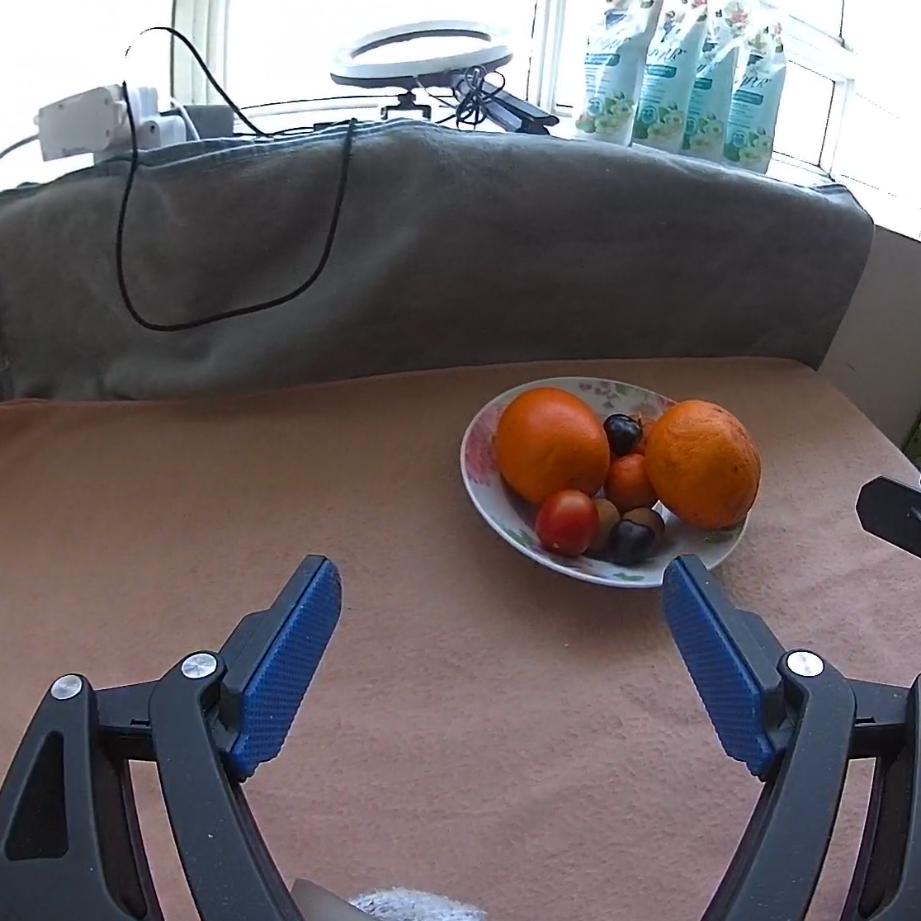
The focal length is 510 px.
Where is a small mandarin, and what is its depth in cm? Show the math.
Position in the image: (630, 481)
Opposite edges: (619, 458), (634, 509)
Apparent size = sqrt((634 - 619)**2 + (509 - 458)**2) = 53 px
True size ~ 3.1 cm
Distance from the camera = focal length * true size / apparent size = 510 * 3.1 / 53 = 29.8 cm
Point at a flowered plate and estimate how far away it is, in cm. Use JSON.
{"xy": [488, 493], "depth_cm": 27.7}
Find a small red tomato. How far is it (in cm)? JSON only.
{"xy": [566, 522], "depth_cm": 24.1}
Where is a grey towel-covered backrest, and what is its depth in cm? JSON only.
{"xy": [430, 250], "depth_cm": 31.3}
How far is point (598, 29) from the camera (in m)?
0.423
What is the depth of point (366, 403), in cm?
36.2
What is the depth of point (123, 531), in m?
0.246
